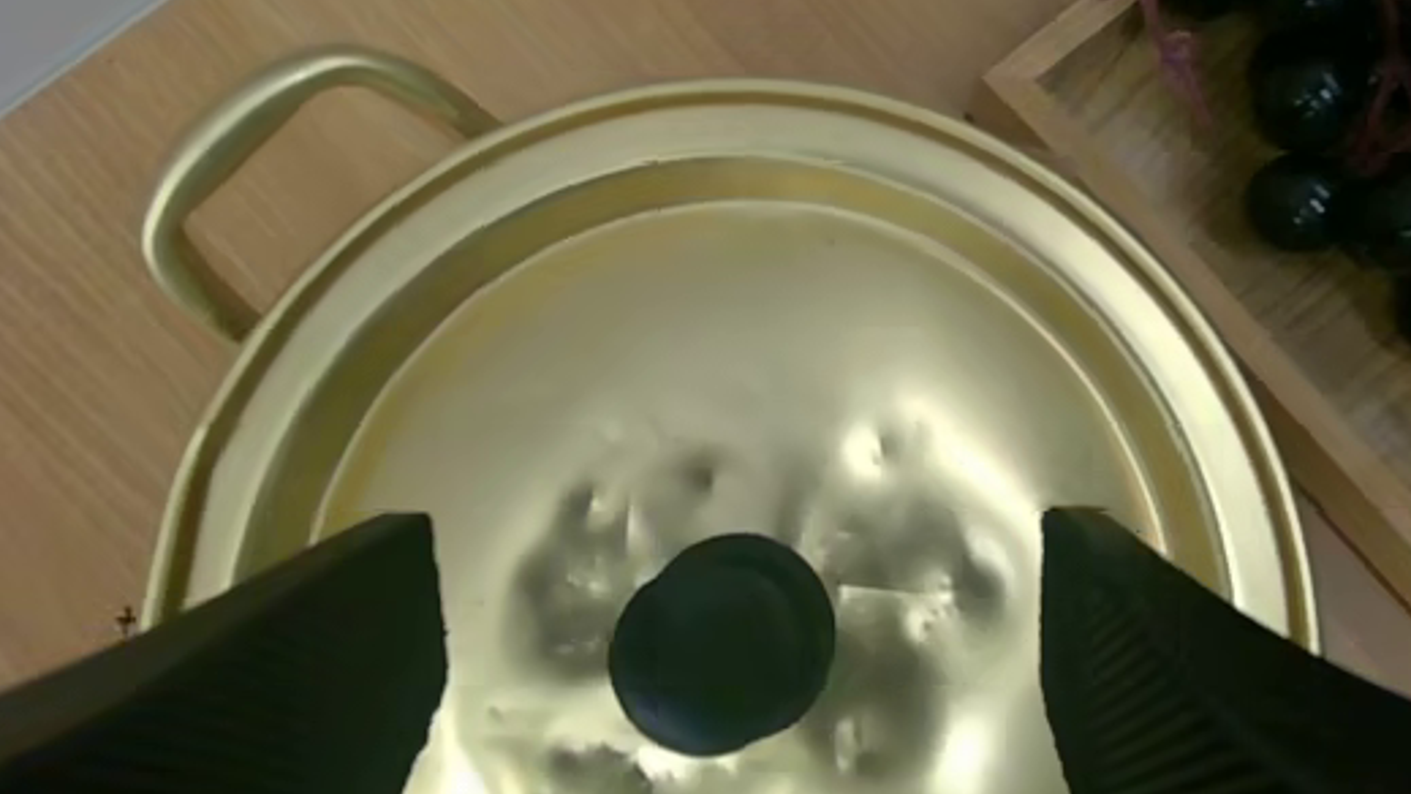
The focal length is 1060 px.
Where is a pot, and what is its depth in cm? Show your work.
Position in the image: (672, 319)
Endpoints: (172, 497), (1287, 497)
Size in the image = 1287 - 172 = 1115 px
Real size ~ 16.5 cm
Depth = focal length * real size / size in the image = 1060 * 16.5 / 1115 = 15.7 cm
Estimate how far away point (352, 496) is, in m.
0.16
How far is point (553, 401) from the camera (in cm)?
16.2
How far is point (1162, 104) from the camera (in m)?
0.24
